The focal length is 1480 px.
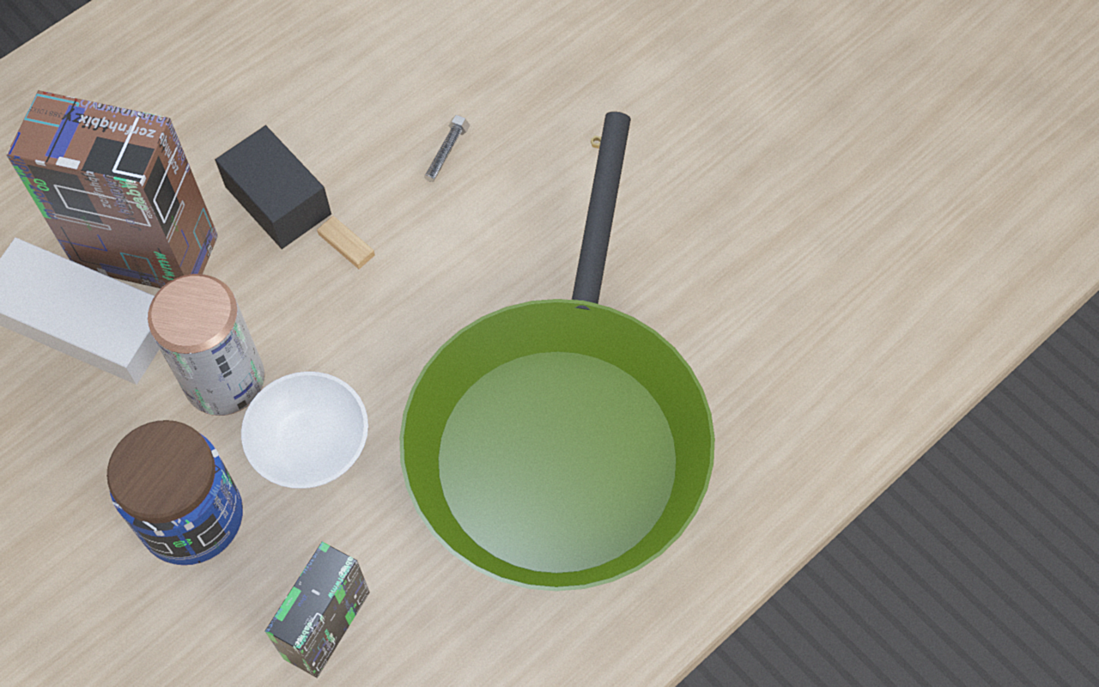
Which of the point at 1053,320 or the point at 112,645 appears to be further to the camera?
the point at 1053,320

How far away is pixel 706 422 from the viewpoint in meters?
1.132

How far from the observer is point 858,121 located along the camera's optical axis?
51.36 inches

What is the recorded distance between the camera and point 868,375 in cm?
119.5

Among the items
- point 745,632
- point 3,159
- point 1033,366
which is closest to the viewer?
point 3,159

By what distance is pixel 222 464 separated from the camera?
1082mm

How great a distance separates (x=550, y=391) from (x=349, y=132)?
12.16 inches

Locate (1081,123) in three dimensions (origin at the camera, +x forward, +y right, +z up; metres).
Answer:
(1.302, 0.468, 0.194)

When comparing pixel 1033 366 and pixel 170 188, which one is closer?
pixel 170 188

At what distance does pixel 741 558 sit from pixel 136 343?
503 millimetres

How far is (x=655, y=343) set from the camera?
1165mm

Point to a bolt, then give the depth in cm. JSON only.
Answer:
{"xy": [447, 145], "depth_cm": 128.2}

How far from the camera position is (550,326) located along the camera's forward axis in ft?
3.898

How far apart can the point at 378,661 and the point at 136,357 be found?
0.312 m

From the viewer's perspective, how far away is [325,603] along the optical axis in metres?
1.032

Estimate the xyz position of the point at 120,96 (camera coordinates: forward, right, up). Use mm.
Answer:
(1322, -383, 221)

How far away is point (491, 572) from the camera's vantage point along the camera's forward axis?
1.079 m

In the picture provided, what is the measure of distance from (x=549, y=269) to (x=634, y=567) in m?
0.284

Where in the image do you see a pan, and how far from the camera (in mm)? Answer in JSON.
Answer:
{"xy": [560, 428], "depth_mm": 1172}
